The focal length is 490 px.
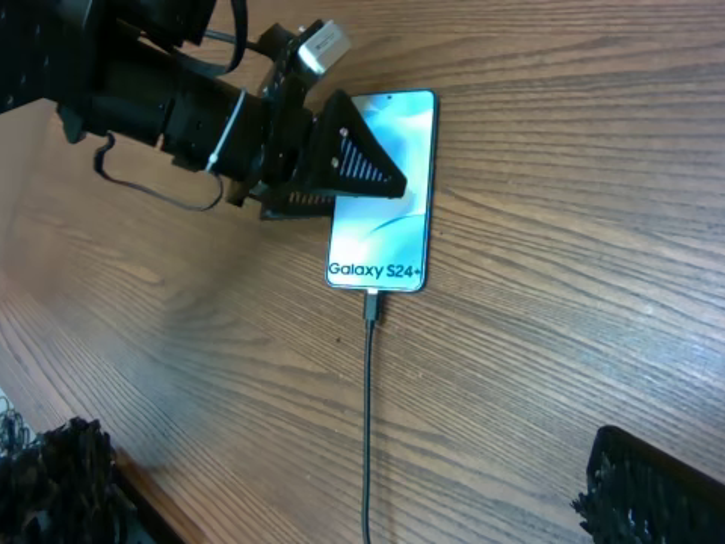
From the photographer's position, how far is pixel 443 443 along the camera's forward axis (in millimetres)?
328

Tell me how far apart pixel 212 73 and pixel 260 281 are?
20.3cm

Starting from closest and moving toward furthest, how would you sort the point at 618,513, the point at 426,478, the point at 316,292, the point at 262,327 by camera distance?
1. the point at 618,513
2. the point at 426,478
3. the point at 316,292
4. the point at 262,327

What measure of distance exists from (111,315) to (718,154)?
60.7cm

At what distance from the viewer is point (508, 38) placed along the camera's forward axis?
36.0 centimetres

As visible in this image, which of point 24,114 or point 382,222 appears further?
point 24,114

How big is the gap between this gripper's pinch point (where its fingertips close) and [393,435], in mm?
268

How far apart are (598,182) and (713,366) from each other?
12.1cm

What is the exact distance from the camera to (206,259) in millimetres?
505

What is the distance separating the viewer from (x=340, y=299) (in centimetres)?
39.7

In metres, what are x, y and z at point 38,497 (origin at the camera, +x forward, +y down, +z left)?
(0.073, 0.034, 0.049)

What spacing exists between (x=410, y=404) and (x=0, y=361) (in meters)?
0.717

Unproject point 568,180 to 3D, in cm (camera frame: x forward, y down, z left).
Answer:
(31.5, -5.8, -13.2)

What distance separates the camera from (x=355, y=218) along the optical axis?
389 mm

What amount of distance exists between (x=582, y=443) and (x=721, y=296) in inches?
4.28

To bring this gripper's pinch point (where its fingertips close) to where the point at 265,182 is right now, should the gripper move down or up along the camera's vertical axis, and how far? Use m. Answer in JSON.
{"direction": "up", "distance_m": 0.090}

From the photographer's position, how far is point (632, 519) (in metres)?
0.084

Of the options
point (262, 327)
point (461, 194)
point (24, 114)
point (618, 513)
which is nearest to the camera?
point (618, 513)

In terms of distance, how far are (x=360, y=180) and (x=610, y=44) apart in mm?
185

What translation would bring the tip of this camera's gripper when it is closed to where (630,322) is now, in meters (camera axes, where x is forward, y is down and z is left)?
(0.186, -0.005, -0.155)

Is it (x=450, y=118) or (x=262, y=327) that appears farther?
(x=262, y=327)

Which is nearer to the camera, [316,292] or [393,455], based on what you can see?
[393,455]

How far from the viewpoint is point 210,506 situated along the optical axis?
1.429ft

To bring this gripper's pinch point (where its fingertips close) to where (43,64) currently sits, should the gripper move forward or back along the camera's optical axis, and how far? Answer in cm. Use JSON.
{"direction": "forward", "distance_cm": 13.4}

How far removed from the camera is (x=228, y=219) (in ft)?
1.625

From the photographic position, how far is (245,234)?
0.477 metres

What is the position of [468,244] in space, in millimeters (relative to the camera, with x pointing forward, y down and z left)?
(345, -20, -74)
